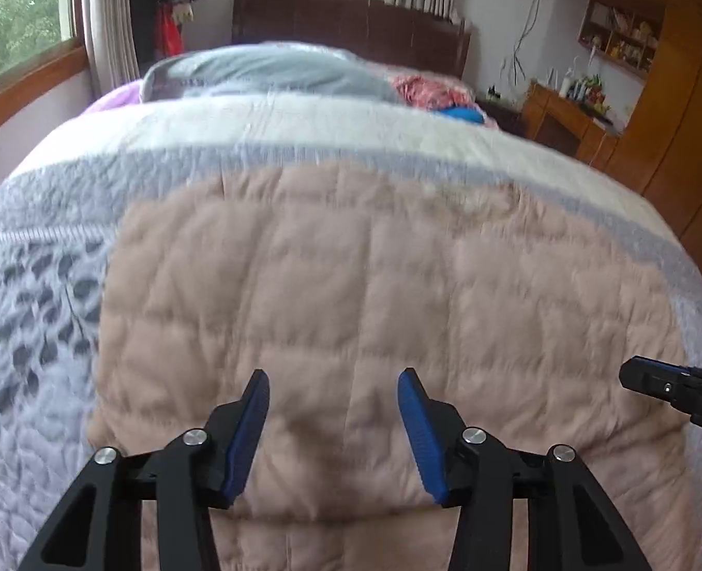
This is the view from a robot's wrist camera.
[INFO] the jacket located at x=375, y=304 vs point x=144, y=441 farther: the jacket located at x=375, y=304
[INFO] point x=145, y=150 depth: 30.3 centimeters
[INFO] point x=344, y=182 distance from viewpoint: 25.6 centimeters
